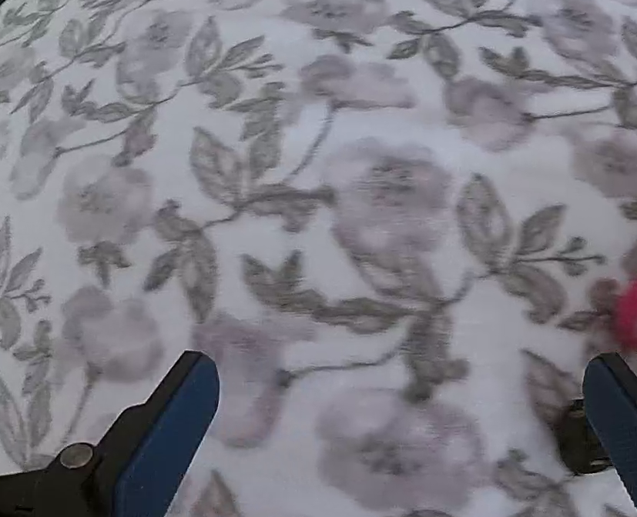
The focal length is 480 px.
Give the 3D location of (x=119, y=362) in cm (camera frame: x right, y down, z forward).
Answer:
(-10.4, 5.4, 22.7)

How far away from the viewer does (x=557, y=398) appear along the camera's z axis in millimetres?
189

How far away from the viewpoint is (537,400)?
19.0cm

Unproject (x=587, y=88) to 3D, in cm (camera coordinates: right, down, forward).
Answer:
(16.0, -10.3, 23.9)

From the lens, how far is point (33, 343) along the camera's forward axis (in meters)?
0.239

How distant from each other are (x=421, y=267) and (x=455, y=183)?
0.049 meters

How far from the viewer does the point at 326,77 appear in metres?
0.266

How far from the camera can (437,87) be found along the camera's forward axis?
25.4 cm

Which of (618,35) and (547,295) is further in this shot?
(618,35)

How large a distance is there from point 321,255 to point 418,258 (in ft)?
0.153

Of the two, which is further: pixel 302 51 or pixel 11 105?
pixel 11 105

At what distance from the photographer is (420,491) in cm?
18.6

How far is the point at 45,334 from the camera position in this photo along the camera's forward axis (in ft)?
0.786

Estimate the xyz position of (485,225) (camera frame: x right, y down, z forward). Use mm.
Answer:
(82, -16, 222)

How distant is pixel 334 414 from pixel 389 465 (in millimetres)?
33

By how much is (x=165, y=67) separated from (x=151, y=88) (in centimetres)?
1.9

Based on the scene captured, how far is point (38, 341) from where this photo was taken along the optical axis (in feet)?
0.783

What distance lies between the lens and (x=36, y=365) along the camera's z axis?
234 mm

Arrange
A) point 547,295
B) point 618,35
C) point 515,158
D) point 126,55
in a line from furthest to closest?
point 126,55
point 618,35
point 515,158
point 547,295

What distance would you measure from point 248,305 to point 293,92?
0.127 meters

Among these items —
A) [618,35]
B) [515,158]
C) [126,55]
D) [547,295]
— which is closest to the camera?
[547,295]

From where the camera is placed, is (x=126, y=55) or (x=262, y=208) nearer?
(x=262, y=208)

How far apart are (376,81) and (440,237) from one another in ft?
0.341
